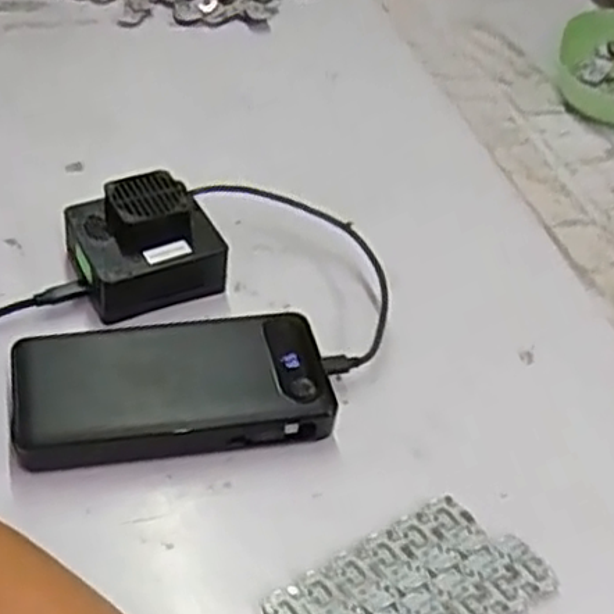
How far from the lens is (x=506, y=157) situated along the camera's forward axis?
2.172ft

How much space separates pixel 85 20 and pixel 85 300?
1.148ft

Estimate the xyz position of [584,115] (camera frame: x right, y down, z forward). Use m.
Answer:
(0.202, -0.141, 0.714)

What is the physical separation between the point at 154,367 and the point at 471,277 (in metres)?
0.22

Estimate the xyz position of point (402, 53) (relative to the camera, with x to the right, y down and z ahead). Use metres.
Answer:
(0.073, -0.205, 0.759)

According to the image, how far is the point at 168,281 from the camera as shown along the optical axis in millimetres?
489

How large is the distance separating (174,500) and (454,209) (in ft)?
0.97

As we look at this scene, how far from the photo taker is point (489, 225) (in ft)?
1.98

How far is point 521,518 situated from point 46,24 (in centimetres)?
54.4

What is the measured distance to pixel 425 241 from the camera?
585 millimetres

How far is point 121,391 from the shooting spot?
42.2 centimetres

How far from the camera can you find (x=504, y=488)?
44.3 cm

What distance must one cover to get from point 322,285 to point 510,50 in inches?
14.52

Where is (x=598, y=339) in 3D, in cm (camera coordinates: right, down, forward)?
(16.1, 2.0, 53.2)

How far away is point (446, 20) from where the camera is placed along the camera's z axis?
0.83 m

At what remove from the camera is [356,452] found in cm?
44.4

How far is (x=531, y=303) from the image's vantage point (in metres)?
0.55
